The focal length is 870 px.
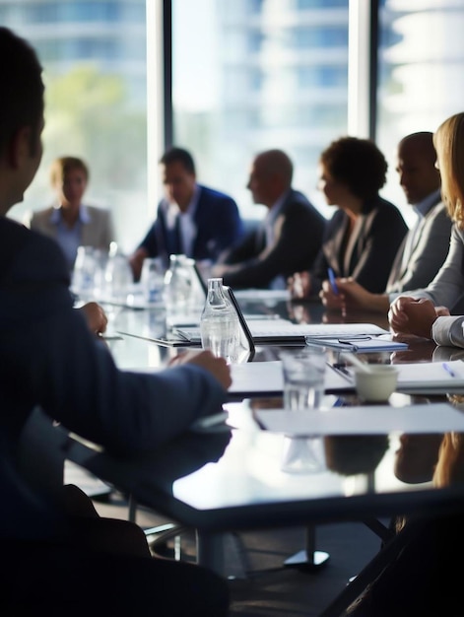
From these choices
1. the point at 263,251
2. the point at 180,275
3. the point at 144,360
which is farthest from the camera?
the point at 263,251

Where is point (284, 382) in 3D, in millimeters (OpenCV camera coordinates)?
(86, 122, 1434)

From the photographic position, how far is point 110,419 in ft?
3.73

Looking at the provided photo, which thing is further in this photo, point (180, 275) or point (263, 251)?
point (263, 251)

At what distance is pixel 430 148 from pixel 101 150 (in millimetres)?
3660

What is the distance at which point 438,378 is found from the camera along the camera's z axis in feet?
5.43

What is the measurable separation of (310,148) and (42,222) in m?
2.19

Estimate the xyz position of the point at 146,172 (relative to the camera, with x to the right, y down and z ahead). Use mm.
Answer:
(-679, -1074, 6934)

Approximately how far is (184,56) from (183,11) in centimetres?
34

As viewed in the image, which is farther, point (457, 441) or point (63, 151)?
point (63, 151)

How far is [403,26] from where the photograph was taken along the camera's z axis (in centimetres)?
666

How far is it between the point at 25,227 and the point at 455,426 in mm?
695

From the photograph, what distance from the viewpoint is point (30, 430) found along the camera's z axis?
4.15ft

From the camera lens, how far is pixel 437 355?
205 centimetres

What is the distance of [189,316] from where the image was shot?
303 cm

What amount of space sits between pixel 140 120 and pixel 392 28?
2.07 metres

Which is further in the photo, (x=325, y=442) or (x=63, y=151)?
(x=63, y=151)

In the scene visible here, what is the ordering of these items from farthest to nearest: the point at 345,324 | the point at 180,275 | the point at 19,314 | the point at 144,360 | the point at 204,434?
the point at 180,275
the point at 345,324
the point at 144,360
the point at 204,434
the point at 19,314

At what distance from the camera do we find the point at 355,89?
6809 mm

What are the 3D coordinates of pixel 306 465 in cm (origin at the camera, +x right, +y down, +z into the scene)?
(10, 21, 115)

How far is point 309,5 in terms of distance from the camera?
22.3 ft

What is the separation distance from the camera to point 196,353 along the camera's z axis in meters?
1.49

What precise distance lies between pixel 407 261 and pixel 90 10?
3989mm
